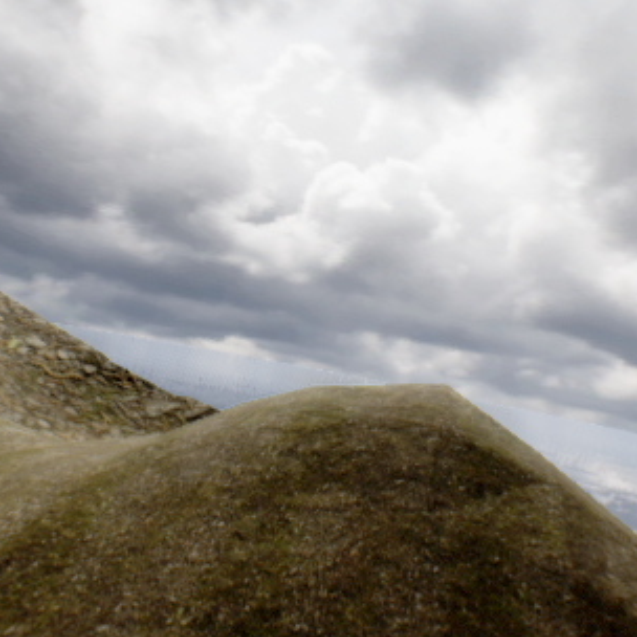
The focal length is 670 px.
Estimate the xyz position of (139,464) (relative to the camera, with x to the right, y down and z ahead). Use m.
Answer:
(-3.13, 2.39, 12.02)

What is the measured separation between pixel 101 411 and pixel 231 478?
25.9 meters

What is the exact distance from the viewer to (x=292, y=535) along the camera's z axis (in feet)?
33.4

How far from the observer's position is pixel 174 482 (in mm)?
11311

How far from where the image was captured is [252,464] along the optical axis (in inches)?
457

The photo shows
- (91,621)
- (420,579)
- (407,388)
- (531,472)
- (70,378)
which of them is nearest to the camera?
(91,621)

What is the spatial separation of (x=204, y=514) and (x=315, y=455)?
82.7 inches

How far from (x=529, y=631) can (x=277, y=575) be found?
10.2 feet

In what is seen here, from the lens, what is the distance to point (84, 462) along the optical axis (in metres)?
12.9

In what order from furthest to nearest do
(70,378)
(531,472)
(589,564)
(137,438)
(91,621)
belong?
1. (70,378)
2. (137,438)
3. (531,472)
4. (589,564)
5. (91,621)

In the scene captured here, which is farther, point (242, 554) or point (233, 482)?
point (233, 482)

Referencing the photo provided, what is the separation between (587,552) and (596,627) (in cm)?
140

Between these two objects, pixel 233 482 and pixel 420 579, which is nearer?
pixel 420 579

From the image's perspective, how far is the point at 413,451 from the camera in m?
11.7

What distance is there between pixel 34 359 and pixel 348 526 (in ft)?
98.8

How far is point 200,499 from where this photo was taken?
10871 millimetres

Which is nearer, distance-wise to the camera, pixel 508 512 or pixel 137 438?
pixel 508 512

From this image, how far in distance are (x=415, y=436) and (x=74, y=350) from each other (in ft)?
100

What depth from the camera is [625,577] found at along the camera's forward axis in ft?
35.2

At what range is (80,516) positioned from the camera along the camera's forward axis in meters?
10.6

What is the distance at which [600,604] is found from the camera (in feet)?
32.2

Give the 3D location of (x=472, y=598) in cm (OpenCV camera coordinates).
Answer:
(187, 338, 950)

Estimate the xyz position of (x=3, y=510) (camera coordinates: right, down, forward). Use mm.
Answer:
(-4967, 2889, 10917)
